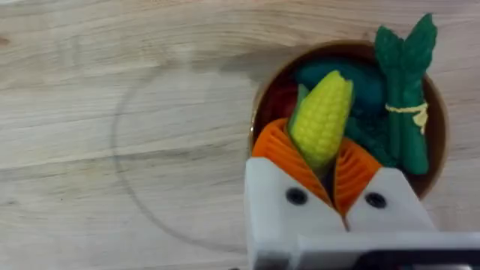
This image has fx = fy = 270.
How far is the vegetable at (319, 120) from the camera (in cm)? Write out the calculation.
True size ~ 3.3 cm
Endpoints: (294, 111), (344, 129)
Size in the image = sqrt((344 - 294)**2 + (129 - 111)**2) = 53 px
Distance = focal length * true size / size in the image = 270 * 3.3 / 53 = 16.8 cm
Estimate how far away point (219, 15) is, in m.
0.311
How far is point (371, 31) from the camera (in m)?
0.295
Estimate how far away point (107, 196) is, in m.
0.322
